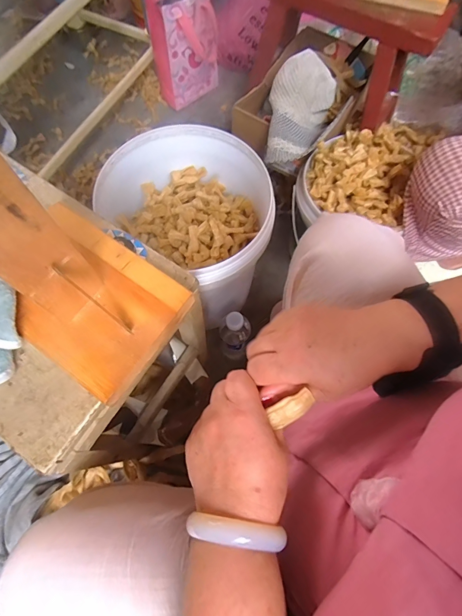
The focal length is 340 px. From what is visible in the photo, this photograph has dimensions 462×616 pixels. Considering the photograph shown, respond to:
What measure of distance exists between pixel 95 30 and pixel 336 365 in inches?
60.54

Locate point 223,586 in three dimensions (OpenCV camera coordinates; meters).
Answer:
(-0.005, 0.171, 0.211)

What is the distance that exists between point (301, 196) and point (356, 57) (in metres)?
0.437

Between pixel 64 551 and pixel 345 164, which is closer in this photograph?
pixel 64 551

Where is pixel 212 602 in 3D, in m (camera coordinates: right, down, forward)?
(-0.011, 0.178, 0.208)

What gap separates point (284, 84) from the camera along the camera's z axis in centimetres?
68.6

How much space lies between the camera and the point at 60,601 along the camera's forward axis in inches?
11.02

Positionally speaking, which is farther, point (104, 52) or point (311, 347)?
point (104, 52)

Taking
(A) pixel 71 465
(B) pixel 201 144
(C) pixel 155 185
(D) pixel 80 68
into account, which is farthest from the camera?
(D) pixel 80 68

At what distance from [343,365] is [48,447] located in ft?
0.953

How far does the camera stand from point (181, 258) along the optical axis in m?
0.606

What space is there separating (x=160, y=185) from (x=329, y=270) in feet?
1.544

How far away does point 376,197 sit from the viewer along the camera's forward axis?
2.156ft

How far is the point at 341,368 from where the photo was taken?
0.266 meters

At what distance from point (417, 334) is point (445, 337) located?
0.026 metres

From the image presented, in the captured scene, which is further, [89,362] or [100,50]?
[100,50]

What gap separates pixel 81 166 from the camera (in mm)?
1019

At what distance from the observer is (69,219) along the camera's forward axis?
1.317 ft

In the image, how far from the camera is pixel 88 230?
0.400 meters

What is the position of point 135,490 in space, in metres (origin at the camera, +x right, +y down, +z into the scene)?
(-0.104, 0.199, 0.374)

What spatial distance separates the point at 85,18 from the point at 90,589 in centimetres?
148.4

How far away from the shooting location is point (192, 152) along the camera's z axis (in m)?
0.673

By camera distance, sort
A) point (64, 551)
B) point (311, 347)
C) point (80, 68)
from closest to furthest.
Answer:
1. point (311, 347)
2. point (64, 551)
3. point (80, 68)
